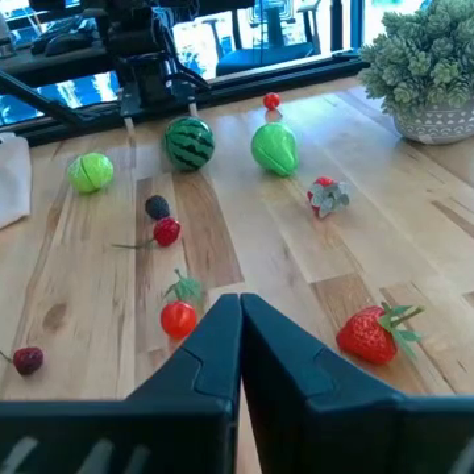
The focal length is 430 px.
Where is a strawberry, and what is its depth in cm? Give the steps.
Location: (369, 337)
Edges: (343, 327), (417, 338)
Span in pixels = √((417 − 343)² + (338 − 327)²) = 75 px
Real span ≈ 4.6 cm
Distance from the camera = focal length × real span ÷ span in pixels = 430 × 4.6 ÷ 75 = 26.4 cm
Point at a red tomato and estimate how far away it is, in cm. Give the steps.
Location: (178, 316)
Edges: (165, 331), (190, 307)
Span in pixels = √((190 − 165)² + (331 − 307)²) = 35 px
Real span ≈ 2.3 cm
Distance from the camera = focal length × real span ÷ span in pixels = 430 × 2.3 ÷ 35 = 28.3 cm
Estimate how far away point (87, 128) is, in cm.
70.9
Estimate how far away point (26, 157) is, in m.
0.618
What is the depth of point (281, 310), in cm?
30.1
